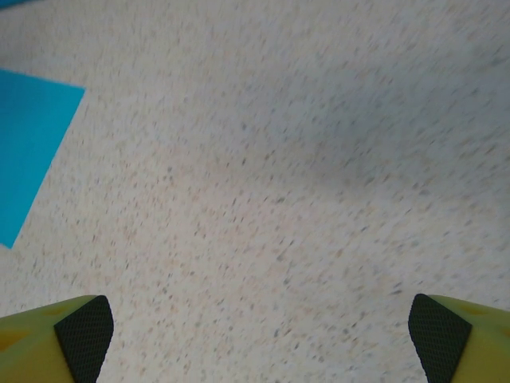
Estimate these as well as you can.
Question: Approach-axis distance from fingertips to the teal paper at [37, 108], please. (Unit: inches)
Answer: approximately 12.0 inches

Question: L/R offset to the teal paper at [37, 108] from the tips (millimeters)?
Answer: 261 millimeters to the left

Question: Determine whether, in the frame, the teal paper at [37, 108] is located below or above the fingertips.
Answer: above

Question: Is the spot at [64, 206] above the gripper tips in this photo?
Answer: yes

